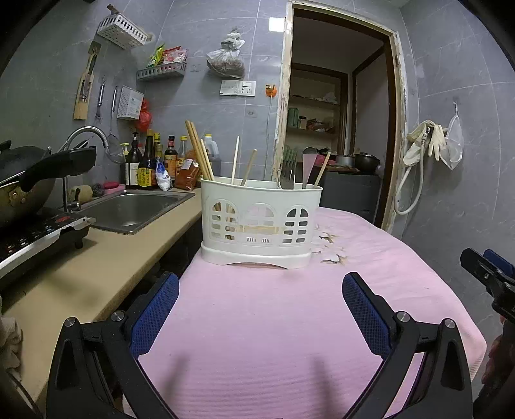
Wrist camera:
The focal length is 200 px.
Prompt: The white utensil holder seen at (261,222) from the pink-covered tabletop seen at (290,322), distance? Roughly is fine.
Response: 6 inches

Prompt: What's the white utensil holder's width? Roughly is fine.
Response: 7 inches

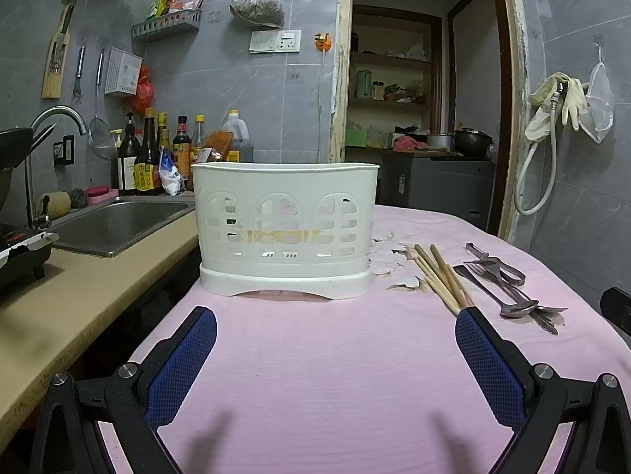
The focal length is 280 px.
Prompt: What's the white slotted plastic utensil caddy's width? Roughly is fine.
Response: 5 inches

